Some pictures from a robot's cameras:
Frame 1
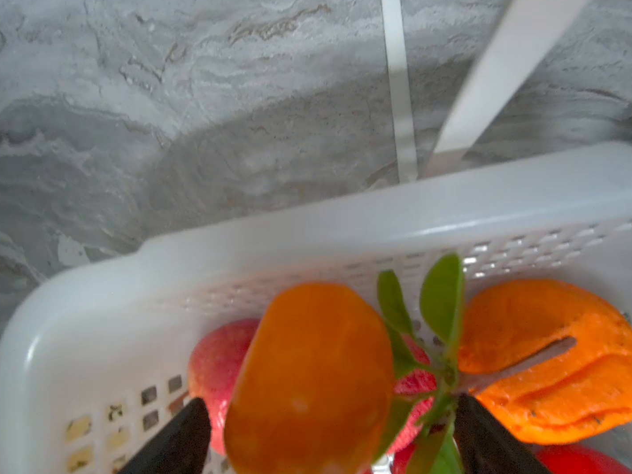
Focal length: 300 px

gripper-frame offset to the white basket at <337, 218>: Right: 2 mm, up: 55 mm, forward: 20 mm
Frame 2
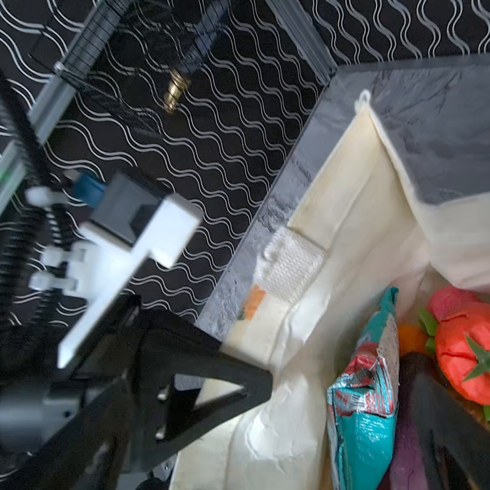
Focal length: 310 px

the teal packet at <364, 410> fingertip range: 187 mm
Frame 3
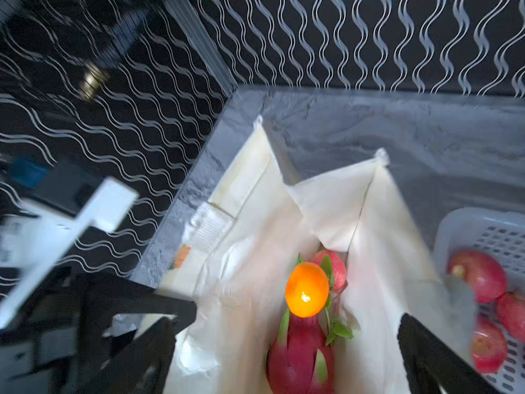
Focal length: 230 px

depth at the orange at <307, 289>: 281 mm
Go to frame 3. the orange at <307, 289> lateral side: Right
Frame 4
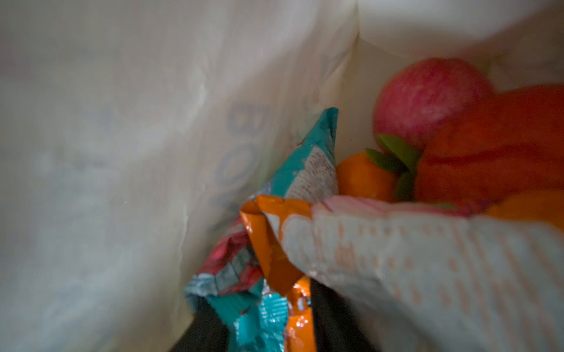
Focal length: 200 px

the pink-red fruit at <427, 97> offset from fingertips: Right: 76 mm, up: 75 mm, forward: 36 mm
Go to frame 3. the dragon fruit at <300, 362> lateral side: Right
